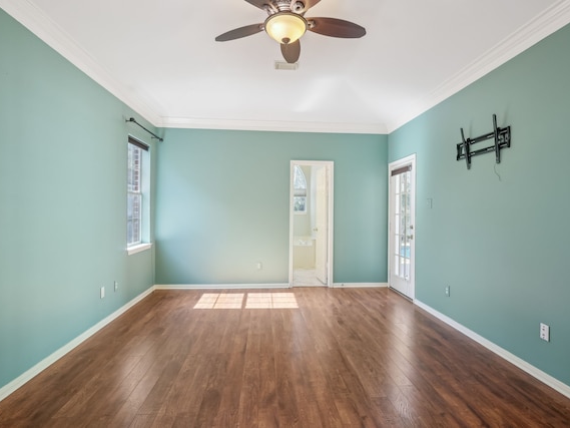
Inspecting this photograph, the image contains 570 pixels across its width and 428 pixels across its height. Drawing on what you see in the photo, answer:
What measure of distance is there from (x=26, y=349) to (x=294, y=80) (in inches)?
135

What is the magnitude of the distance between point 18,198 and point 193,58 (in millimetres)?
1911

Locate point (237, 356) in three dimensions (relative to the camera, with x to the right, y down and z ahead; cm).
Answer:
(-41, 124, 286)

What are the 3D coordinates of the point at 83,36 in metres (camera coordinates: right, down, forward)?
(-1.70, -1.50, 2.81)

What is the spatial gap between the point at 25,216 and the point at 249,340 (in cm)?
212

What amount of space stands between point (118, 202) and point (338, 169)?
10.9 ft

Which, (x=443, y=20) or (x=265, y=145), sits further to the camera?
(x=265, y=145)

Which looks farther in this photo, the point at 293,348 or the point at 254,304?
the point at 254,304

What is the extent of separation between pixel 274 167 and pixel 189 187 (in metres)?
1.41

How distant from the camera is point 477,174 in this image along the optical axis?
3.27 m

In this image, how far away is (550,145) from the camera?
8.01ft

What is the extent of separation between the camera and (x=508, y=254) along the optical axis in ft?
9.39

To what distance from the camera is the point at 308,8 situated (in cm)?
202

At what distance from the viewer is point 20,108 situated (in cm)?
238

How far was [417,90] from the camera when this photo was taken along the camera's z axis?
3.95m

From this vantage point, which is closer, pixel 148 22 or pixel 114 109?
pixel 148 22

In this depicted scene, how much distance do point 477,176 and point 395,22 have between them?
67.6 inches

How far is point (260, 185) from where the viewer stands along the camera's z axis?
212 inches

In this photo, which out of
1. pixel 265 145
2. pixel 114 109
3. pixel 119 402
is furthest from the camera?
pixel 265 145

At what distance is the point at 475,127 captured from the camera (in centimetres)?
330

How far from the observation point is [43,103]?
263cm

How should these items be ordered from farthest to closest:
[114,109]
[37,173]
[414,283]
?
[414,283]
[114,109]
[37,173]

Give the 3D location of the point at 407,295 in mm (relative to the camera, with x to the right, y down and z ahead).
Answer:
(1796, 1192, 4778)
